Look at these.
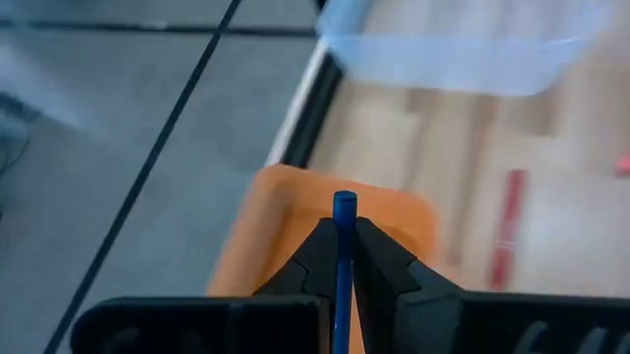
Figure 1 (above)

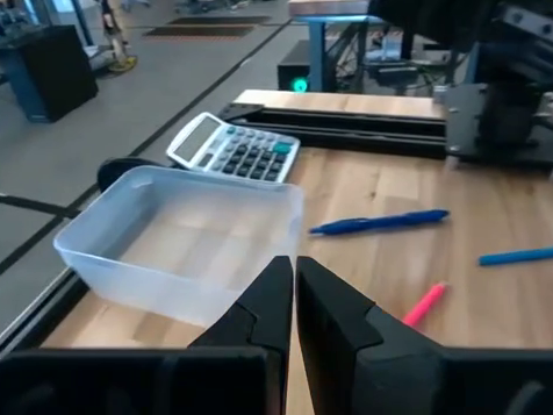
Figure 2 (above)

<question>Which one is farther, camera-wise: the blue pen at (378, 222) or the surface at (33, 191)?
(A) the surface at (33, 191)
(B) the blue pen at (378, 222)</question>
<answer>(A)</answer>
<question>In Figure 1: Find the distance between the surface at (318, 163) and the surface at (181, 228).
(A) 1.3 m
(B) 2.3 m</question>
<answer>(A)</answer>
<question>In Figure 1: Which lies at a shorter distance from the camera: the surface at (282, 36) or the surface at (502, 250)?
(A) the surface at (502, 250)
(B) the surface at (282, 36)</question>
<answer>(A)</answer>
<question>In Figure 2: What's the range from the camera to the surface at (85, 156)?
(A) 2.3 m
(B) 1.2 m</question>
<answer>(A)</answer>
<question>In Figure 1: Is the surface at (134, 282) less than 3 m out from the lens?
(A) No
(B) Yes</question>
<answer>(B)</answer>
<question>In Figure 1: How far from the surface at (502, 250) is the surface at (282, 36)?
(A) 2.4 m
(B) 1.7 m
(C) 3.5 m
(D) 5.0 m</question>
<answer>(B)</answer>
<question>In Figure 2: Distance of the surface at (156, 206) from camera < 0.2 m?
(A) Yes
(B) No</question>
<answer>(B)</answer>
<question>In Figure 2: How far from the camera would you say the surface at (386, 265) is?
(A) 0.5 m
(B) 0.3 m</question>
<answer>(B)</answer>
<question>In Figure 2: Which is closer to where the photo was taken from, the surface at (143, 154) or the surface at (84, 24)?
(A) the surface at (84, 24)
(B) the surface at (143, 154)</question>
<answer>(B)</answer>
